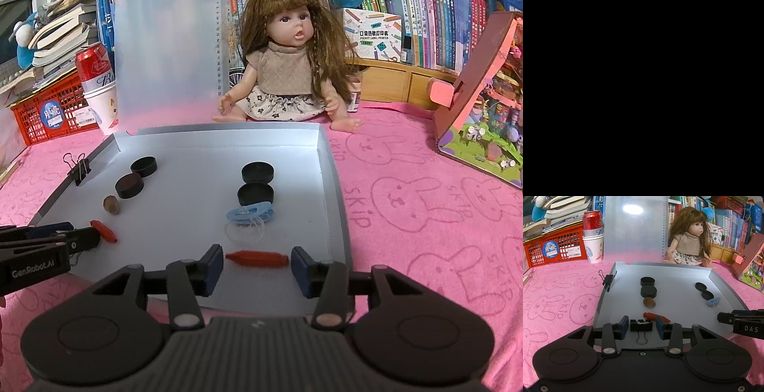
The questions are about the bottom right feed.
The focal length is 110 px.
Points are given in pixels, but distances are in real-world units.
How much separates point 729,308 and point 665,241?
0.979 feet

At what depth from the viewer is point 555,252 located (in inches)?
13.87

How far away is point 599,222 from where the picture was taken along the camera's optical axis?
0.940ft

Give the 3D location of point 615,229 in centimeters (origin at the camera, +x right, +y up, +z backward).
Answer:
(-9.3, 21.0, -33.9)

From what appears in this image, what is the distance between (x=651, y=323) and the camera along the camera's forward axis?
0.16 metres

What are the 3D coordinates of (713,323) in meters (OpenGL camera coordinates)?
(0.136, -0.063, -0.181)

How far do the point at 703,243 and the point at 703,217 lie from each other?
4.19 inches

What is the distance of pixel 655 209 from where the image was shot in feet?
1.06

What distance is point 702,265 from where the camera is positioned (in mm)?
404

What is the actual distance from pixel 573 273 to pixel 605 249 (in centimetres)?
13.6

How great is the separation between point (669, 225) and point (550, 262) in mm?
532

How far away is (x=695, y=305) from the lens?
0.716 feet

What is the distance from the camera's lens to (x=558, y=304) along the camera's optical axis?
192 mm

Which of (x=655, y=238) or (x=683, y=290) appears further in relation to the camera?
(x=655, y=238)

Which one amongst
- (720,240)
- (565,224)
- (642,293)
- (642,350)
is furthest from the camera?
(720,240)

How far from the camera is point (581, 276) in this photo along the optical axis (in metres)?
0.29

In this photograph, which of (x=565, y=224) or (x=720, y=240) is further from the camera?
(x=720, y=240)

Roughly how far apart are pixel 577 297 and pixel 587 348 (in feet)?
0.64

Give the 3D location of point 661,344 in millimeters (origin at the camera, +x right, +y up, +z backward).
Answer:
(27, -78, -150)

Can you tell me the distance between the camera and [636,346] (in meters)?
0.15

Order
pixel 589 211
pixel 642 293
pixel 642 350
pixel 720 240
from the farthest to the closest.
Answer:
pixel 720 240
pixel 589 211
pixel 642 293
pixel 642 350

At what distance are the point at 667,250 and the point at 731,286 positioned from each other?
27.1cm

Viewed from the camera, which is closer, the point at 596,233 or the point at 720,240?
the point at 596,233
